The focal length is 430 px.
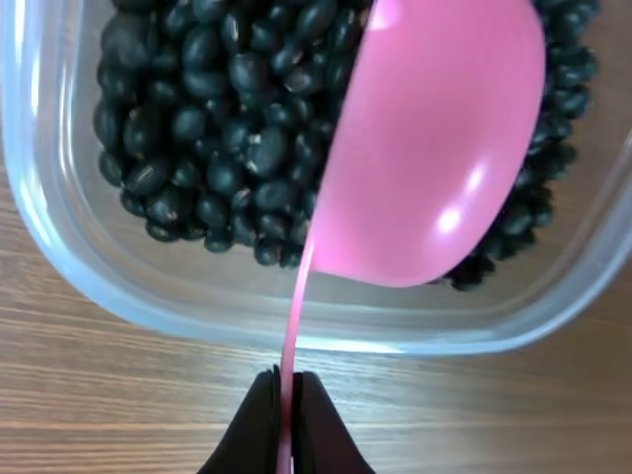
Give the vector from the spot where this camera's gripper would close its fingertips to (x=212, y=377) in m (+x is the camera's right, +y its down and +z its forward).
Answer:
(-0.041, 0.029, 0.097)

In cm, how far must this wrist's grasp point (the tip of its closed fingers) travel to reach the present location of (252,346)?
10.1

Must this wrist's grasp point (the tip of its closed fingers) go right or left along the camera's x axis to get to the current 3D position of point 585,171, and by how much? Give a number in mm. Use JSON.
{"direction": "right", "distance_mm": 140}

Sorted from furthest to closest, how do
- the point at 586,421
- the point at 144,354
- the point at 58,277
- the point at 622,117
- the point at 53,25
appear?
the point at 586,421, the point at 622,117, the point at 144,354, the point at 58,277, the point at 53,25

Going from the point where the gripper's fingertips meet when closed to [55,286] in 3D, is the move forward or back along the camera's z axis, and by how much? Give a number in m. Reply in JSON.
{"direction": "forward", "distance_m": 0.057}

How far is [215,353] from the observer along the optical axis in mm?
187

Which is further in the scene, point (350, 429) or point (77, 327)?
point (350, 429)

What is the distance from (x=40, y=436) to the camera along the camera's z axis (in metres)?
0.173

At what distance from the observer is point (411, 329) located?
22.3 centimetres

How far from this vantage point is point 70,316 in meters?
0.157

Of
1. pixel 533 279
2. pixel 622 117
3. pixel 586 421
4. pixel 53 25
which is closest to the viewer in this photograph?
pixel 53 25

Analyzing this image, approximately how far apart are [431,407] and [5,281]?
22.5 centimetres

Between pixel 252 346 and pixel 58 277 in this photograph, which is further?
pixel 252 346

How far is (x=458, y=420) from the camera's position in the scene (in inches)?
10.58

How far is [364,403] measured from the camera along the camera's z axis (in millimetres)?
233

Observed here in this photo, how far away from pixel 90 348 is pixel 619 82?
261 millimetres

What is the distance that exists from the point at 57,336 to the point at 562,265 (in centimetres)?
25.2

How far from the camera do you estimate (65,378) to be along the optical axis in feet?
0.546

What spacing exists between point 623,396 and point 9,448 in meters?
0.387

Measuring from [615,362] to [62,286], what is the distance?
34.0 centimetres

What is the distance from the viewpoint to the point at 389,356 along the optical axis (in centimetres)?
22.5

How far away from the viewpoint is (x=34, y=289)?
0.149m

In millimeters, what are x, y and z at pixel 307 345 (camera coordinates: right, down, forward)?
(-4, 52, 203)

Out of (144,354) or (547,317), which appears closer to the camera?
(144,354)

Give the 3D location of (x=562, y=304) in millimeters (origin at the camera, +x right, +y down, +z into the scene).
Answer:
(143, 39, 257)

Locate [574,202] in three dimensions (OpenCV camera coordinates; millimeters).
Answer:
(132, -18, 226)

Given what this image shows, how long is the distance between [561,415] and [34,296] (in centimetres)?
33.2
